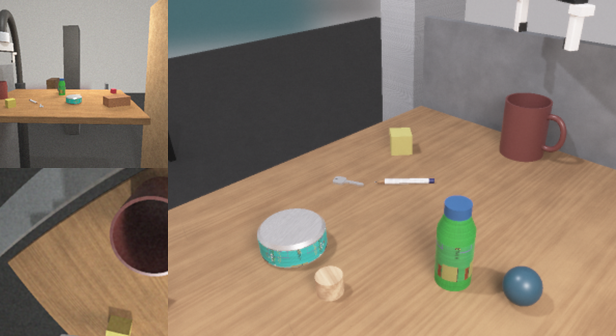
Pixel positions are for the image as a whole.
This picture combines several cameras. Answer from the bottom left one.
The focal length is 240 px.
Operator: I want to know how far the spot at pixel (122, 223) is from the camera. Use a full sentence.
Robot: Looking through the camera, the spot at pixel (122, 223) is about 9.9in away.
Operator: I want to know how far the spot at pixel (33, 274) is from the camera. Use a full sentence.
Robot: Looking through the camera, the spot at pixel (33, 274) is about 16.6in away.
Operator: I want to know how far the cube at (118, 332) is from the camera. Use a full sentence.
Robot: Looking through the camera, the cube at (118, 332) is about 14.5in away.
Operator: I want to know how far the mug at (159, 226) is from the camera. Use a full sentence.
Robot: Looking through the camera, the mug at (159, 226) is about 11.6in away.
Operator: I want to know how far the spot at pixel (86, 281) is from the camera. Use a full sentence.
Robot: Looking through the camera, the spot at pixel (86, 281) is about 15.2in away.
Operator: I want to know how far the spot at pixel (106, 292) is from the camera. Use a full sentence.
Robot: Looking through the camera, the spot at pixel (106, 292) is about 15.0in away.
